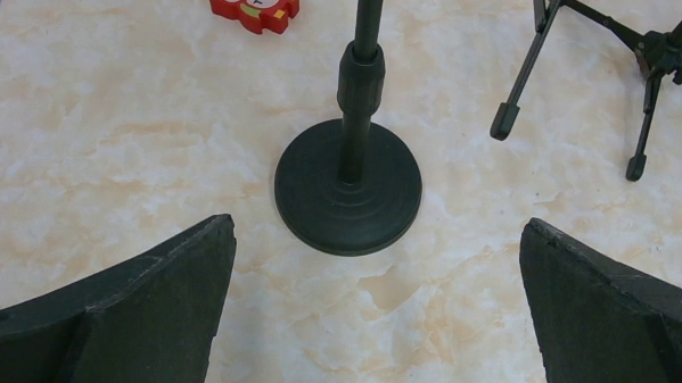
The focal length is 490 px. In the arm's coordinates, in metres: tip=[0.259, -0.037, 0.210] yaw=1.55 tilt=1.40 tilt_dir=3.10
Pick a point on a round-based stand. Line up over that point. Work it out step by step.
Round-based stand: at (348, 218)
Spot straight below the gripper: (346, 350)
Offset right in the image ≈ -0.002 m
Offset up in the image ≈ 0.085 m
Image right, in the arm's axes = (cos(yaw), sin(yaw)) = (cos(1.55), sin(1.55)) = (0.021, 1.000)
Image up, in the arm's axes = (-sin(yaw), cos(yaw)) = (-1.000, 0.021)
Move = offset right · image right + offset up · image up = -0.002 · (0.021, 1.000) + 0.085 · (-1.000, 0.021) = (-0.085, 0.000) m
New position = tip + move = (0.259, -0.037) + (-0.085, 0.000) = (0.174, -0.037) m
Length of the move = √((-0.085)² + 0.000²) = 0.085 m
Lined up to begin with (within 0.02 m)? 0.085 ≥ 0.02, so no
